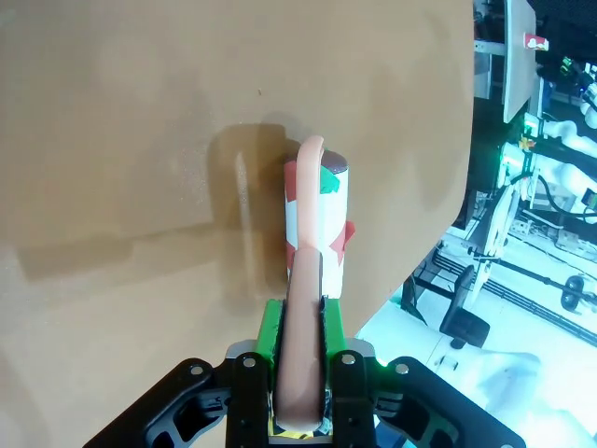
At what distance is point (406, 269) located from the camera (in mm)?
456

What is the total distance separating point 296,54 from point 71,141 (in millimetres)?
143

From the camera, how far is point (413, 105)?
1.097 feet

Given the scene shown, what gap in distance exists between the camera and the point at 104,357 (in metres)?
0.156

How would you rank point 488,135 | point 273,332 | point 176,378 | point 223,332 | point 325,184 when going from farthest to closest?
point 488,135 > point 223,332 > point 325,184 > point 273,332 > point 176,378

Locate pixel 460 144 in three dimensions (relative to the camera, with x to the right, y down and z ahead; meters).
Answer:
(0.262, -0.138, 0.494)

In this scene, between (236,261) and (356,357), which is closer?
(356,357)

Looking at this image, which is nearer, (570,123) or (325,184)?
(325,184)

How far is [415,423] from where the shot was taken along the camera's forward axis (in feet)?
0.301

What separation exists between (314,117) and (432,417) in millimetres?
197

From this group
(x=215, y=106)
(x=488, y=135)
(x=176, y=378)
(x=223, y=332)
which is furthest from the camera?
(x=488, y=135)

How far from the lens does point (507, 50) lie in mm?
996

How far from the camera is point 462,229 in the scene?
7.831 feet

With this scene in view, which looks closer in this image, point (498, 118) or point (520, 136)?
point (498, 118)

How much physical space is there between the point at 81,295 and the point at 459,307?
2489 millimetres

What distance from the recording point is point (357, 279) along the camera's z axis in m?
0.349

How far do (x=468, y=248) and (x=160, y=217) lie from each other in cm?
167.4

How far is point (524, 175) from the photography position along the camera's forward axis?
1269 mm

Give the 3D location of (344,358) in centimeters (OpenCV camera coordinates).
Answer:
(1.5, 4.3, 10.6)

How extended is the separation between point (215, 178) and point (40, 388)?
0.510 feet

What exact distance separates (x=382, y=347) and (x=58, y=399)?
55.9 centimetres

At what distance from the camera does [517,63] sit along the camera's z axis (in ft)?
3.694

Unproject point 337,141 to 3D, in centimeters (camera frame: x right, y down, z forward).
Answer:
(3.0, -6.7, 25.3)
